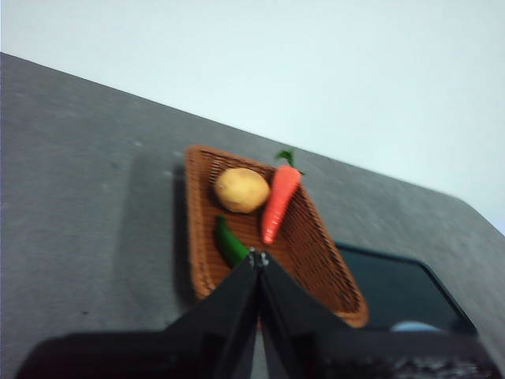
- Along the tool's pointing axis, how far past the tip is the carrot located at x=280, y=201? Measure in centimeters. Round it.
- About 38 centimeters
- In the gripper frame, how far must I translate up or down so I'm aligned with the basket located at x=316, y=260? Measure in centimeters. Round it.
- 17 centimeters down
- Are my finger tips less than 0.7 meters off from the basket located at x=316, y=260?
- Yes
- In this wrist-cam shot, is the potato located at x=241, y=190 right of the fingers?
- No
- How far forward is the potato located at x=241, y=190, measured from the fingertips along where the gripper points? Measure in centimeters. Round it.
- About 35 centimeters
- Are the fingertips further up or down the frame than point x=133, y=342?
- Up
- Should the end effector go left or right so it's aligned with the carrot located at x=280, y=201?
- Right
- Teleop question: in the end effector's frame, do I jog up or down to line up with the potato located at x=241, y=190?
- Down
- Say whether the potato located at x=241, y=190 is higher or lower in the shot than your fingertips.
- Higher
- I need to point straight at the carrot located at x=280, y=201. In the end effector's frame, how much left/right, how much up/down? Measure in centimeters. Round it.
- 3 centimeters right; 13 centimeters down
